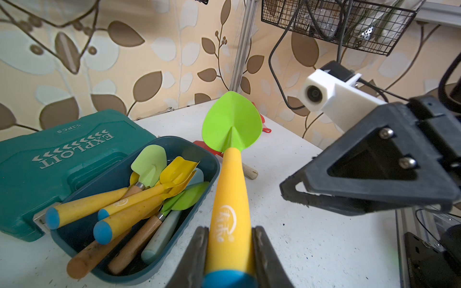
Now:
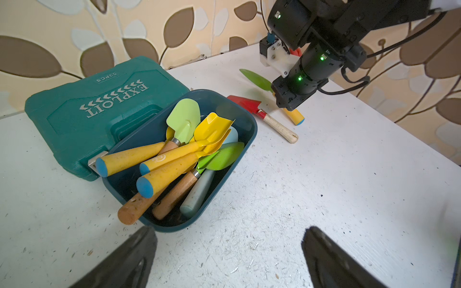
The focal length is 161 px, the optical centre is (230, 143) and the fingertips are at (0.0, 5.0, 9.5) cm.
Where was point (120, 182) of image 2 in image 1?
[72, 235]
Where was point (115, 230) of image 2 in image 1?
out of view
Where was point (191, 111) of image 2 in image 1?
[157, 155]
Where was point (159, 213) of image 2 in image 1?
[116, 266]
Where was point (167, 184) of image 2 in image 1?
[128, 228]
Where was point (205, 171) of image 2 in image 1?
[170, 212]
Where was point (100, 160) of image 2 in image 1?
[53, 209]
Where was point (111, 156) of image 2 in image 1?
[66, 205]
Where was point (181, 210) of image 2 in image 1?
[143, 257]
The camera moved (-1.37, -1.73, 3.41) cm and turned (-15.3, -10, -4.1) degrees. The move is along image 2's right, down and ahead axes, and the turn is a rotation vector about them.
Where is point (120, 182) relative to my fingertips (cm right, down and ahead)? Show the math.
Match in image 1: (72, 235)
Lens distortion: small, but non-square pixels can throw off triangulation
Depth by eye ≈ 24.4 cm
Right of the camera ≈ -16.7 cm
Down from the camera ≈ 5.5 cm
Offset = (right, down, depth) − fingertips = (-16.7, 5.5, 24.4) − (0.0, 5.0, 9.5) = (-16.7, 0.5, 14.9) cm
Would closing now pinch that exact spot? no
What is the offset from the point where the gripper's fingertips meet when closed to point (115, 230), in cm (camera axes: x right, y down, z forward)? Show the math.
Match in image 1: out of view, so can't triangulate
Depth by eye ≈ 24.0 cm
Right of the camera ≈ -17.1 cm
Down from the camera ≈ 12.2 cm
Offset = (right, down, depth) − fingertips = (-17.1, 12.2, 24.0) − (0.0, 5.0, 9.5) = (-17.1, 7.2, 14.5) cm
Would closing now pinch that exact spot? no
